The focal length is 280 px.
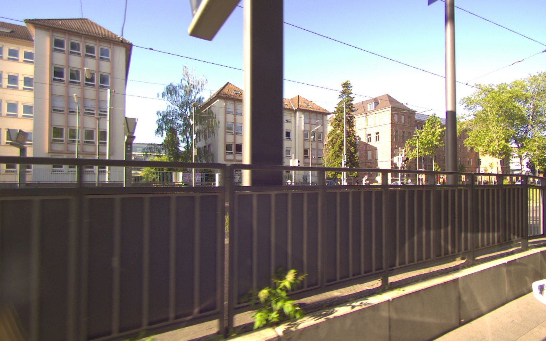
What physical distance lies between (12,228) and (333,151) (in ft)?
142

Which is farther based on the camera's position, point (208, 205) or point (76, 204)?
point (76, 204)

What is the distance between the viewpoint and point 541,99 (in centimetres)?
5582

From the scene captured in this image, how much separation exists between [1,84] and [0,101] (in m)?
1.95

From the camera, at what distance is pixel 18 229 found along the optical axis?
7175 millimetres

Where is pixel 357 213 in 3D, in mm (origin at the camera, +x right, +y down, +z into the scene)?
(640, 306, 2189)

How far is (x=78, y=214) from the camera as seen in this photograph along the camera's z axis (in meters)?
8.81

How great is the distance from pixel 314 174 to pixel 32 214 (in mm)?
9806

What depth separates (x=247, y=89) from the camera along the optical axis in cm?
192

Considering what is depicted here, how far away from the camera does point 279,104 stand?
196 centimetres

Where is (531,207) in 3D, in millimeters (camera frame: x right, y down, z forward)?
(3752, 488, 4103)

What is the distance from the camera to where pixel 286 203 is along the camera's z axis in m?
1.88

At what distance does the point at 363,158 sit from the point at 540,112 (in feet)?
116

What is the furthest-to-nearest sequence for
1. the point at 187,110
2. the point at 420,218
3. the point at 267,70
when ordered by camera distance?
1. the point at 187,110
2. the point at 420,218
3. the point at 267,70

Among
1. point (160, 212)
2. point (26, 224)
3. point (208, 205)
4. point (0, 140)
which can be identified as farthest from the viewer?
point (0, 140)

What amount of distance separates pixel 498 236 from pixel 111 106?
1520 inches

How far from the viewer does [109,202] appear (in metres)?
14.7

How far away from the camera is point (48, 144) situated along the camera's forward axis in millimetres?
30476

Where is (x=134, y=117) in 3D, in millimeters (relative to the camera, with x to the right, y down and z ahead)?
(-5374, -2033, 10673)

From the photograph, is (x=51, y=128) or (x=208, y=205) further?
(x=51, y=128)

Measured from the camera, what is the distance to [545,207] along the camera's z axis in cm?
437

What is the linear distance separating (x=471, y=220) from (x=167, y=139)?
4080cm

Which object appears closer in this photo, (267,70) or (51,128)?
(267,70)
